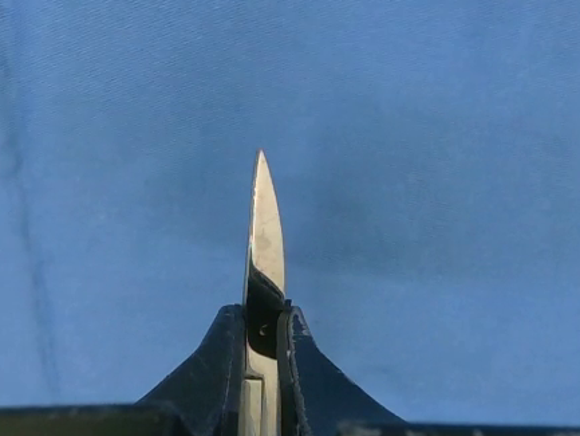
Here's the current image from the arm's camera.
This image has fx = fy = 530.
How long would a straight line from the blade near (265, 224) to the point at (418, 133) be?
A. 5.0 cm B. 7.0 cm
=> A
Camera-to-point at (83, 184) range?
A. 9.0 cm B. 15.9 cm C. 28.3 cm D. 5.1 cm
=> B
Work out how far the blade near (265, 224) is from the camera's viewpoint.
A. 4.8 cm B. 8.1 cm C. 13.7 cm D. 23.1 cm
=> C
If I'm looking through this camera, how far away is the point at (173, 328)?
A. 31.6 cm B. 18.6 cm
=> B
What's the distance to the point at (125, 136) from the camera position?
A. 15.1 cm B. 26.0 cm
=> A
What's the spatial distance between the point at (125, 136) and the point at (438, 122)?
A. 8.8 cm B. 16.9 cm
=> A
